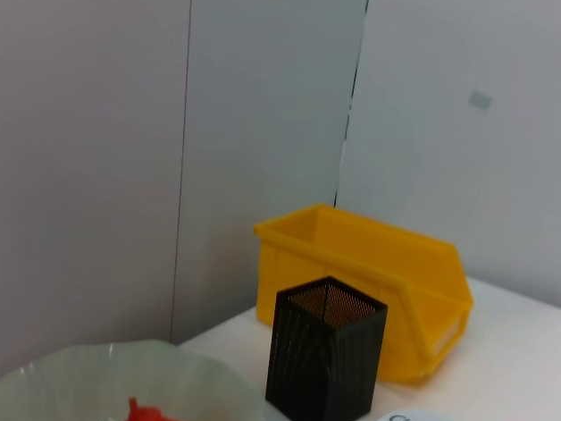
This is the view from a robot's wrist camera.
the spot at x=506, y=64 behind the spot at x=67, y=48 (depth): 338 millimeters
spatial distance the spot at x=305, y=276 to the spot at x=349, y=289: 84 millimeters
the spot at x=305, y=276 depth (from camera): 578 millimeters
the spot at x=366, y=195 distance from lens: 935 millimeters
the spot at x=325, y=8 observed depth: 759 millimeters
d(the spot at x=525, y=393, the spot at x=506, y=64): 454 millimeters
